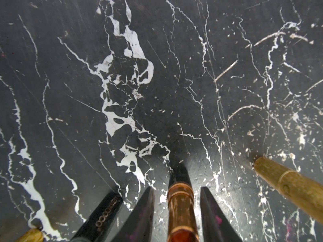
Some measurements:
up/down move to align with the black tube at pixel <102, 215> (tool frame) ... 0.025m down
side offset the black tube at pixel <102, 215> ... 0.061m left
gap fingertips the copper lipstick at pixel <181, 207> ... 0.015m
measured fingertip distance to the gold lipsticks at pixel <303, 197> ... 0.077m
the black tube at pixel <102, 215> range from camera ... 0.107m
